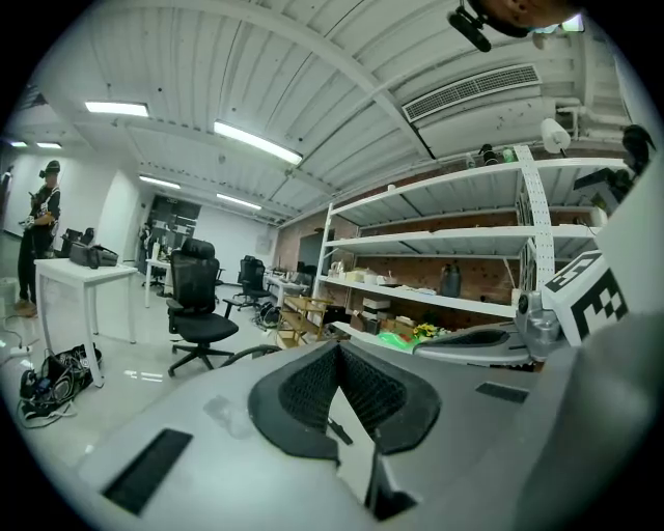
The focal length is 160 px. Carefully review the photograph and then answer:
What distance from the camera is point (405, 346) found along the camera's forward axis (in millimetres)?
983

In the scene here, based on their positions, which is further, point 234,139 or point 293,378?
point 234,139

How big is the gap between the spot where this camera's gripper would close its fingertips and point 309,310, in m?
1.494

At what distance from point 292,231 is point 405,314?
3993 millimetres

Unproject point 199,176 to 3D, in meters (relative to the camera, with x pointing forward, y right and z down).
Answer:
(2.822, -3.324, -2.116)

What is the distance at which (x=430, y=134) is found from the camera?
1.143m

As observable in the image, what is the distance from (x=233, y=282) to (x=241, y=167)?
11.926 feet

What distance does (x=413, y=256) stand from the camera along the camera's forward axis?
1653mm

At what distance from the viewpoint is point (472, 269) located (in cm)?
115.9

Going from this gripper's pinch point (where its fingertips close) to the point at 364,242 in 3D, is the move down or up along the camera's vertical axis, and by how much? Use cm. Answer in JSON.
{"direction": "up", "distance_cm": 24.9}

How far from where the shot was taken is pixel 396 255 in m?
1.795

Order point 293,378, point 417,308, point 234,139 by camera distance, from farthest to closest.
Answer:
point 234,139
point 417,308
point 293,378

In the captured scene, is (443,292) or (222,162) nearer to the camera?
(443,292)

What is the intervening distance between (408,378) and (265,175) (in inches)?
145.94

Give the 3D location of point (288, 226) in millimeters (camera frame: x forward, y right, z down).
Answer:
(4954, -1535, -1202)

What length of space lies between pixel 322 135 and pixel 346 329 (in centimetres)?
238.0

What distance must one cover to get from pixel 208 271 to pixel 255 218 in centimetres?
426.3

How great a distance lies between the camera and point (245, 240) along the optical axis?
4.925 m

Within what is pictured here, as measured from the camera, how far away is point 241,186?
3.349m

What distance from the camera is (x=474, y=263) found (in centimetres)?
114.9

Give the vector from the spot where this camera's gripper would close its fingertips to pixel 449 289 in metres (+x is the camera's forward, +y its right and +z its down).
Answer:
(0.769, 0.730, 0.120)

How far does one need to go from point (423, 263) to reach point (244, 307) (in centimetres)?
336.9

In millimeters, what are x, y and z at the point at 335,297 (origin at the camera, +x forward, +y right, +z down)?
(2556, -2, 564)

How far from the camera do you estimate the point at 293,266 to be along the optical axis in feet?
13.342

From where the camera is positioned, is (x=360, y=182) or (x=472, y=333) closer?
(x=472, y=333)

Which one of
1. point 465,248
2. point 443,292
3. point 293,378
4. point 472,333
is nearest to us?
point 293,378

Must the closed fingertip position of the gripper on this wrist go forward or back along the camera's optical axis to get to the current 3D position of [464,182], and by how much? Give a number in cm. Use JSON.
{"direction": "forward", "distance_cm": 74.1}
